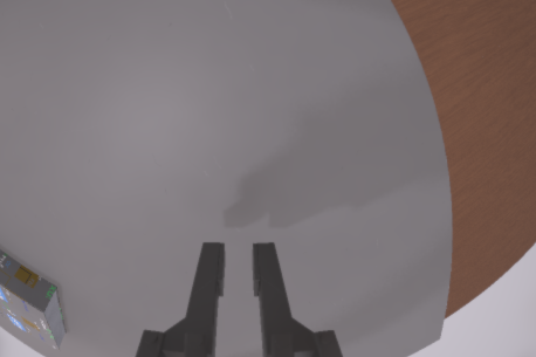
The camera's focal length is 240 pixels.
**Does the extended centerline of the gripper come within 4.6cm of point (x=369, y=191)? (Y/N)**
N

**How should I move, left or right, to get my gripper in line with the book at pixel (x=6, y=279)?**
left

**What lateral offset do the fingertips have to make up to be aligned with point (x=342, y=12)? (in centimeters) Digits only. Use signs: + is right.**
4.3

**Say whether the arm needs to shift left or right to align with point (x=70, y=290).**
left

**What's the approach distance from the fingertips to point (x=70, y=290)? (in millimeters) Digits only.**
22

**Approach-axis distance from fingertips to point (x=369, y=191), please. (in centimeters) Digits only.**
1.7

